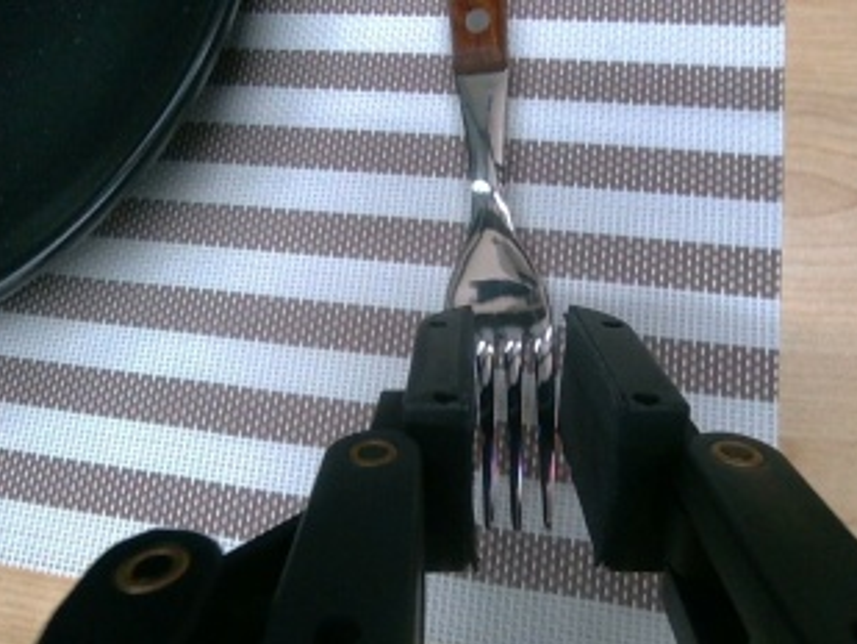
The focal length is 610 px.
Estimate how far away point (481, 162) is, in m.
0.142
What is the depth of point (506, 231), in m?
0.134
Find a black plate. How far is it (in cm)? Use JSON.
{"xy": [34, 90], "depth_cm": 15.7}
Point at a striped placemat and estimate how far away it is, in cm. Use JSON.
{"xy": [131, 403], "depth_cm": 14.7}
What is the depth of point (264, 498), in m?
0.138
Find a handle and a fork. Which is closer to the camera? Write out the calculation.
Handle: at (478, 37), depth ≈ 14.5 cm
Fork: at (495, 284), depth ≈ 12.1 cm
Depths: 12.1 < 14.5
Answer: fork
